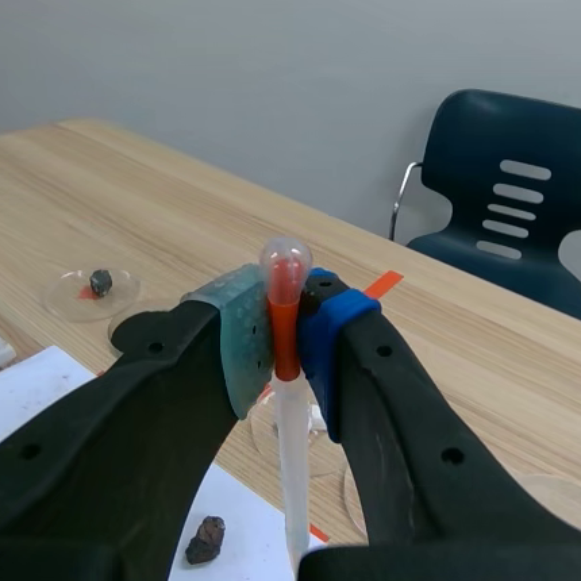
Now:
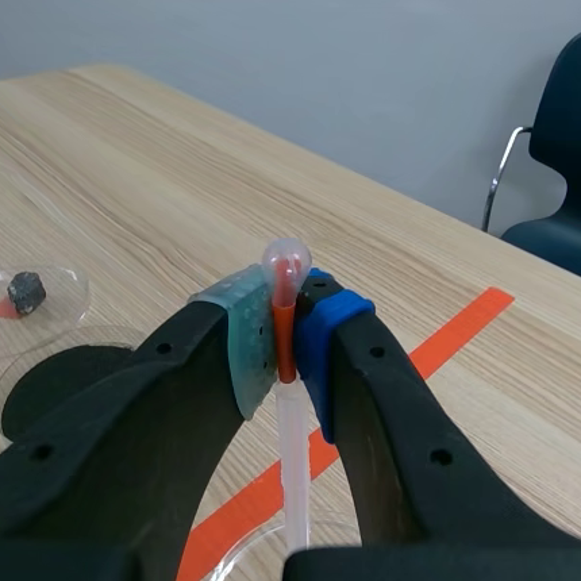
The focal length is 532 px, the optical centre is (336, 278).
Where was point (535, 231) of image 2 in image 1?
[432, 242]
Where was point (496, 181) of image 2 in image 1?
[397, 204]
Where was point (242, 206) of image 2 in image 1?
[223, 226]
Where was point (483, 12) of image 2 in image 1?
[382, 77]
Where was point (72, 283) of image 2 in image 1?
[125, 277]
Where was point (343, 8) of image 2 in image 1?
[275, 72]
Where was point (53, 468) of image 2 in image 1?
on the gripper
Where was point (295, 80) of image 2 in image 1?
[236, 126]
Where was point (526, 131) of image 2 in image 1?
[418, 166]
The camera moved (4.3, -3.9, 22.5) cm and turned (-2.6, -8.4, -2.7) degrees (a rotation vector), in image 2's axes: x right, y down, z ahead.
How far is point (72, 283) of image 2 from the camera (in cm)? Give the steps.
Same point in image 1: (125, 277)
Lens distortion: small
Corrected for the turn = (125, 277) rotated by (2.6, 8.4, 2.7) degrees = (211, 246)
Parallax in x = 211 - 72 = 139 px
Pixels from centre = 211 - 336 = -125 px
Depth = (focal length * move right - pixels from centre * move ahead) / parallax = (532 * 4.3 - (-125) * 22.5) / 139 = (2287.6 - (-2812.5)) / 139 = 5100.1 / 139 = 36.7 cm
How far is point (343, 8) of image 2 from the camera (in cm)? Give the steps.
Same point in image 1: (275, 72)
Lens distortion: small
Corrected for the turn = (275, 72) rotated by (2.6, 8.4, 2.7) degrees = (363, 44)
Parallax in y = 44 - 8 = 36 px
Pixels from centre = 44 - 278 = -234 px
Depth = (focal length * move down - pixels from centre * move ahead) / parallax = (532 * (-3.9) - (-234) * 22.5) / 36 = (-2074.8 - (-5265)) / 36 = 3190.2 / 36 = 88.6 cm
